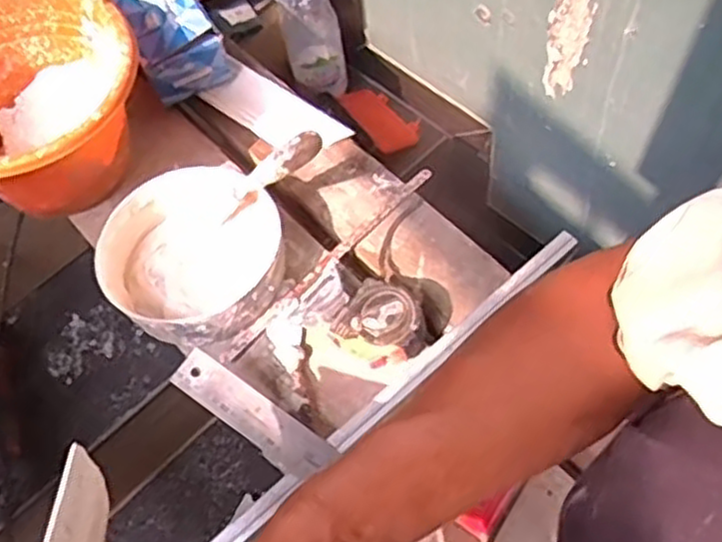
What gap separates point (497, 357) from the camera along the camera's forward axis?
0.38 m

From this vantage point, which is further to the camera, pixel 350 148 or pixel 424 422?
pixel 350 148

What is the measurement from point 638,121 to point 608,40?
0.11m

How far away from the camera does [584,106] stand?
2.908 feet

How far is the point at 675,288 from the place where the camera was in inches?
11.70

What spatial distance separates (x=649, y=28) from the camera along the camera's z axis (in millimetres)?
726

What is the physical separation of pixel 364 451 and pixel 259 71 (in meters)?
0.64

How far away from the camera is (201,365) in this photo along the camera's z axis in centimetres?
66.8

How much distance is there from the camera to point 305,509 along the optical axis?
369 mm

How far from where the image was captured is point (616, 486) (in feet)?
0.81

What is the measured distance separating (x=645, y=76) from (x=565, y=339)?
0.51m

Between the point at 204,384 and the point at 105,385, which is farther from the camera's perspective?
the point at 105,385

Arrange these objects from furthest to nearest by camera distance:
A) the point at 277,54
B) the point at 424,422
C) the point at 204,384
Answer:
the point at 277,54 > the point at 204,384 > the point at 424,422

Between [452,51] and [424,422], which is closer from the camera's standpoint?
[424,422]

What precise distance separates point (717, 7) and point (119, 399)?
0.87 metres

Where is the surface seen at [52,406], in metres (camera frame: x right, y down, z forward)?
(-0.423, 0.185, 1.048)

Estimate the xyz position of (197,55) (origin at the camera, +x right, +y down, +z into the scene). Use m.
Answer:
(-0.187, -0.247, 0.842)

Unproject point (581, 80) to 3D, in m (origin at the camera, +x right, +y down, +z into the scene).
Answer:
(0.261, -0.225, 0.856)

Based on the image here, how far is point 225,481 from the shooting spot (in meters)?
1.16

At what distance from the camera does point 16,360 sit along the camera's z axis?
1.07 metres

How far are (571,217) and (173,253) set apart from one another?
59.2cm

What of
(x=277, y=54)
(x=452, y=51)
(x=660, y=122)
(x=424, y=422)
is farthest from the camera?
(x=277, y=54)

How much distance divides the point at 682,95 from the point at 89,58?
65.3 cm
